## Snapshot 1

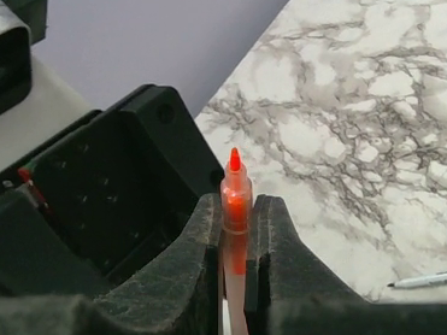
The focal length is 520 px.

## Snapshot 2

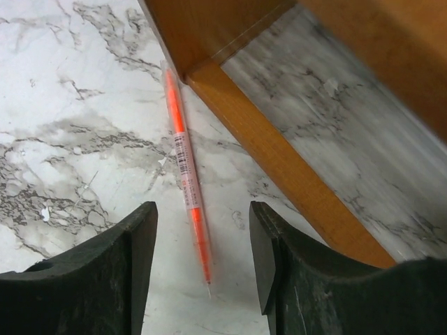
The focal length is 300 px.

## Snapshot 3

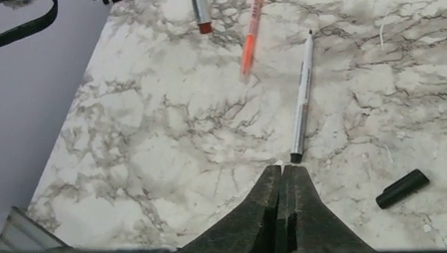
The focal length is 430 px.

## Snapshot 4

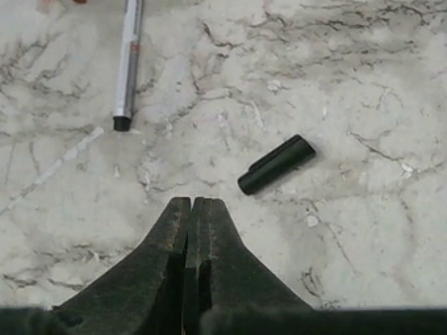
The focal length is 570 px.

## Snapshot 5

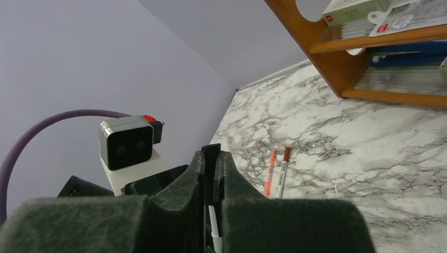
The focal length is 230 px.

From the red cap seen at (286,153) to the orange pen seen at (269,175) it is 0.067m.
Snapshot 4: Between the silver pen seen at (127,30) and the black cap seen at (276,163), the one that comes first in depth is the black cap.
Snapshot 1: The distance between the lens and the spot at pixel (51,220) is 0.179m.
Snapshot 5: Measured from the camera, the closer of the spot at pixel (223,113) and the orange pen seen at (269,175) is the orange pen seen at (269,175).
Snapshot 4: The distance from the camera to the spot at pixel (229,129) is 0.306m.
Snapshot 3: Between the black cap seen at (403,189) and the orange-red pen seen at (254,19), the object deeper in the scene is the orange-red pen.
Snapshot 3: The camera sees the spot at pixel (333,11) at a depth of 0.409m.
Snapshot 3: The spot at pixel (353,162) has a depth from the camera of 0.341m.
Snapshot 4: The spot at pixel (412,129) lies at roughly 0.258m from the camera.
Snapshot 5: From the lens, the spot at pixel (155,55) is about 0.851m away.
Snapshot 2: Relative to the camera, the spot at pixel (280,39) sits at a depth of 0.203m.
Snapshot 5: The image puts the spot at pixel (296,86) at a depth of 0.696m.
